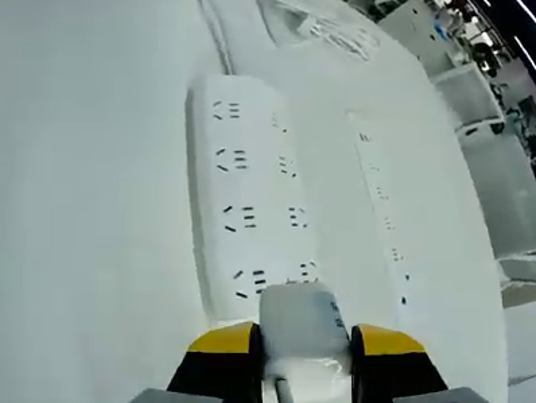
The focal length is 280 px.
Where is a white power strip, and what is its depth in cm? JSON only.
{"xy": [253, 202], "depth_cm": 20.4}
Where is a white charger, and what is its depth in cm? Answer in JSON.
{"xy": [303, 316], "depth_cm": 11.0}
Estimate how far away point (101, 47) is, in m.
0.176
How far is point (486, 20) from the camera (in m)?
3.044
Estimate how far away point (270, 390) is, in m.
0.090
